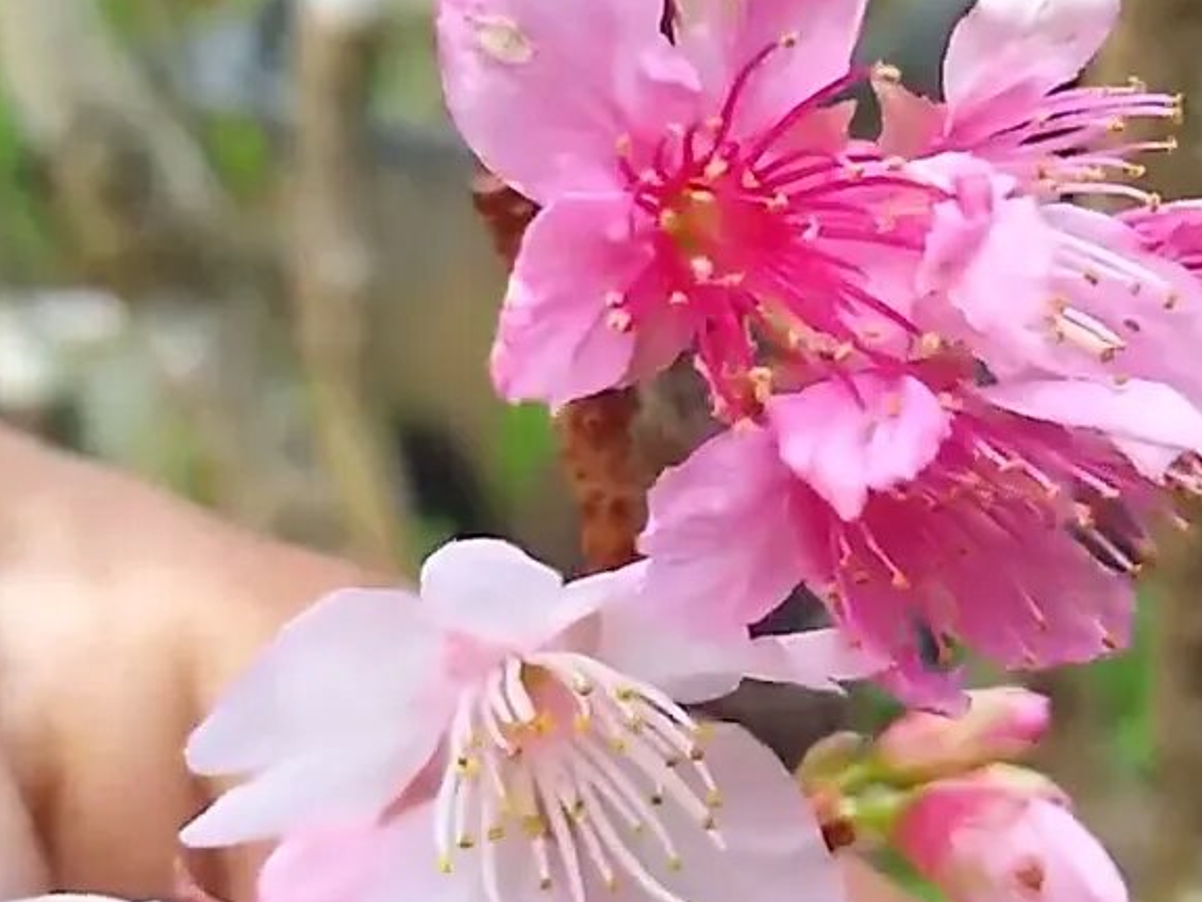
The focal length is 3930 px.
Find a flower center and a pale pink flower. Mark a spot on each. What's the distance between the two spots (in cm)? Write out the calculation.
Flower center: pixel (576, 784), depth ≈ 19.9 cm
Pale pink flower: pixel (536, 803), depth ≈ 19.9 cm
Gap in the image plane ≈ 0.2 cm
Depth gap = 19.9 - 19.9 = 0.0 cm
Straight-line distance = √(gap in the image plane² + depth gap²) = √(0.2² + 0.0²) = 0.2 cm
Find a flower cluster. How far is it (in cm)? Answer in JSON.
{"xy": [836, 469], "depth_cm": 17.8}
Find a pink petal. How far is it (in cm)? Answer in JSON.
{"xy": [546, 38], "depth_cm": 18.4}
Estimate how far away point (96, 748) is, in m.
0.274
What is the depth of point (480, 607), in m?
0.191
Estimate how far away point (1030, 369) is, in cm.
18.1
